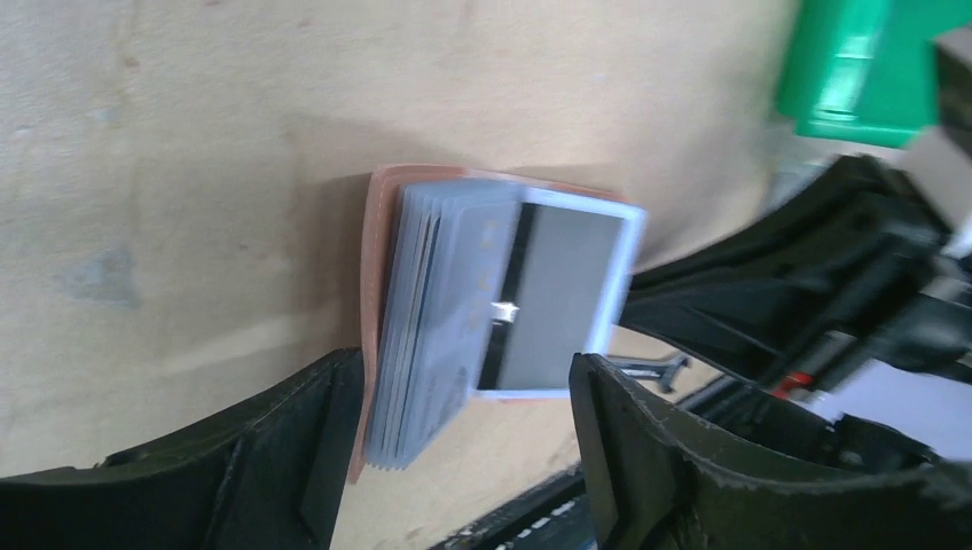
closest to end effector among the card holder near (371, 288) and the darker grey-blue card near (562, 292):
the card holder
